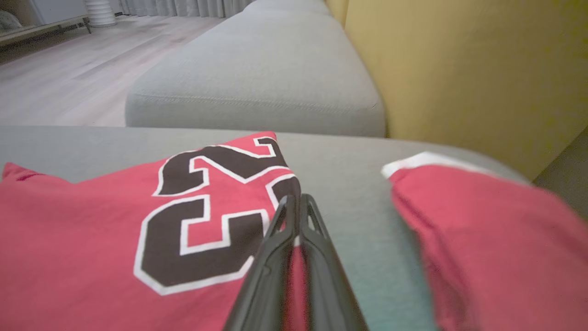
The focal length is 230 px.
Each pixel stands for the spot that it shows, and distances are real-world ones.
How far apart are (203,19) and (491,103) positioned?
348.4 cm

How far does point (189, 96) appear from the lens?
0.431 meters

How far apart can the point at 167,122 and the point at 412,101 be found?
1.541ft

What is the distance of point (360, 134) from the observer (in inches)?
17.78

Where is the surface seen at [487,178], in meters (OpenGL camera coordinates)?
(0.147, 0.004, -0.167)

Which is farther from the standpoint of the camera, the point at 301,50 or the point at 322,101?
the point at 301,50

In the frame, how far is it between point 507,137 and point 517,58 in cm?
13.4

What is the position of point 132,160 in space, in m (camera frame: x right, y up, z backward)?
(-0.157, 0.023, -0.218)

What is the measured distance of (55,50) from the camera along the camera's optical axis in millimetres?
1725

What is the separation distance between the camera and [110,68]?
1.441 m

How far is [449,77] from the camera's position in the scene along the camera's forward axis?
0.340 m

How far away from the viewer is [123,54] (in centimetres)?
166.3

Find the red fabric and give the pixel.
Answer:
(92, 239)

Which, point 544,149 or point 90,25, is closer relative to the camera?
point 544,149

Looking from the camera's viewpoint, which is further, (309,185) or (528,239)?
(309,185)

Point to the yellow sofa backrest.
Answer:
(459,69)

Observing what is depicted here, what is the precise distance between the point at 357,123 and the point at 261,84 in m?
0.204

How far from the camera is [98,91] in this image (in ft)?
3.884

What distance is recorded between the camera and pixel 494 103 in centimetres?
33.5
